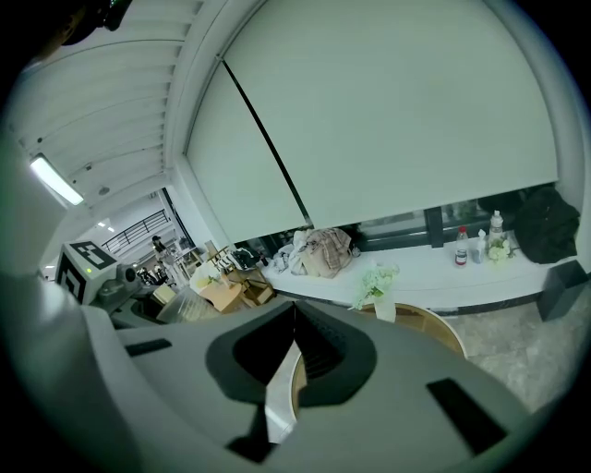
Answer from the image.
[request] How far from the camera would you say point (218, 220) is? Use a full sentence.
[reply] Measured from the camera, point (218, 220) is 2.2 m away.
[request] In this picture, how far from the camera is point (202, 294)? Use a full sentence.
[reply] Point (202, 294) appears at a camera distance of 1.5 m.
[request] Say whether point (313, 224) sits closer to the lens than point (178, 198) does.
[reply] yes
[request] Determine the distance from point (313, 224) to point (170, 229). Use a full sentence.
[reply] The distance separating point (313, 224) and point (170, 229) is roughly 5.3 m.
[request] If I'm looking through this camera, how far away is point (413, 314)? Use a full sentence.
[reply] The range from the camera to point (413, 314) is 0.4 m.
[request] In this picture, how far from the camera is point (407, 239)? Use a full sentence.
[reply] The camera sees point (407, 239) at a depth of 0.8 m.
